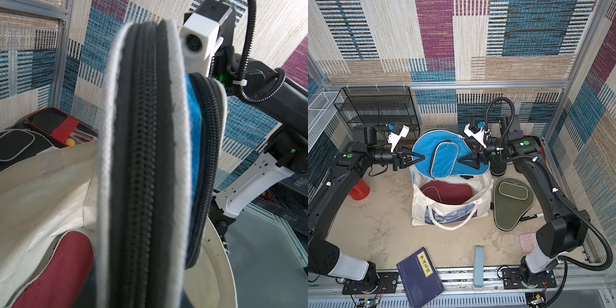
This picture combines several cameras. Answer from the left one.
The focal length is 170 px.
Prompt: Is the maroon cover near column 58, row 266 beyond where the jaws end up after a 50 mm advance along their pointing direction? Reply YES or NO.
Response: YES

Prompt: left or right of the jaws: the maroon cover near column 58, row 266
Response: left

